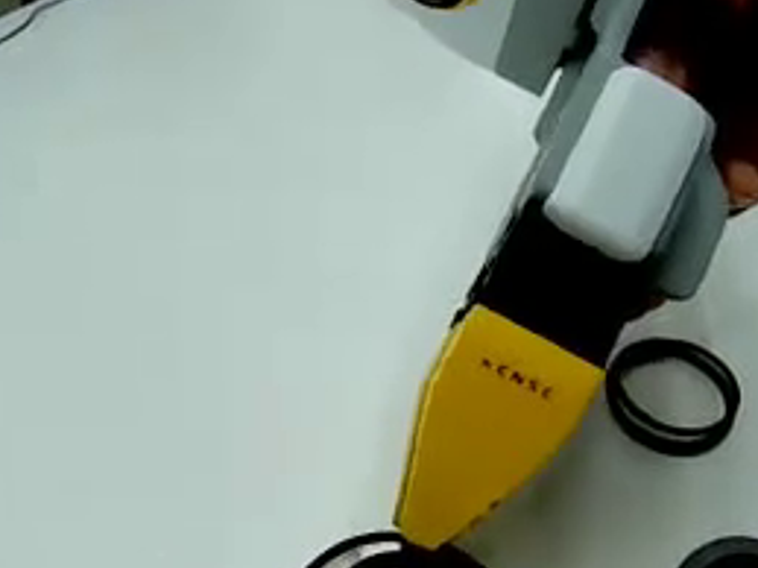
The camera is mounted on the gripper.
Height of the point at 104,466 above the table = 0.00 m.
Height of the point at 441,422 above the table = 0.06 m.
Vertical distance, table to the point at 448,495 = 0.05 m.
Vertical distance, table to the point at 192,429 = 0.00 m.
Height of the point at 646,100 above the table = 0.11 m.
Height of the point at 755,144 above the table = 0.08 m.
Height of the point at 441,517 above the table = 0.04 m.
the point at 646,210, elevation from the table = 0.09 m.
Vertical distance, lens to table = 0.15 m.
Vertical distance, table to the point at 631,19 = 0.12 m.
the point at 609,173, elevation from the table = 0.10 m.
